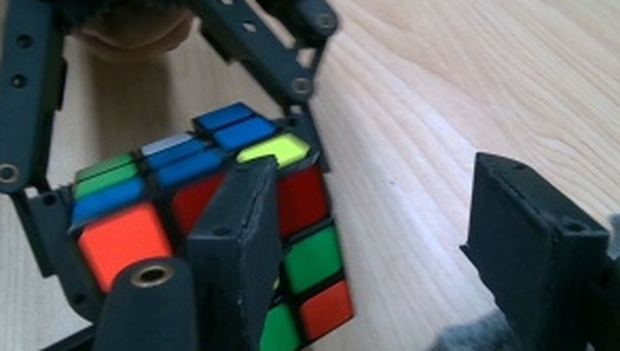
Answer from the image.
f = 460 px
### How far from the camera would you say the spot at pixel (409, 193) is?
193 mm

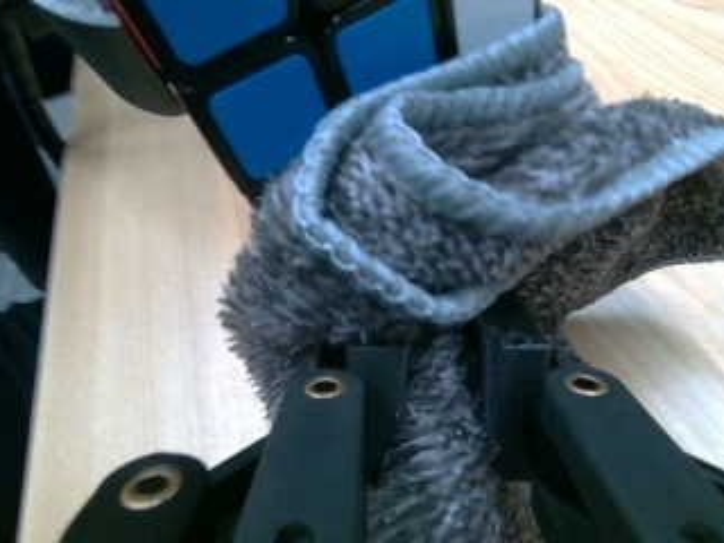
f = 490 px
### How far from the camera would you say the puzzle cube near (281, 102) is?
109 mm

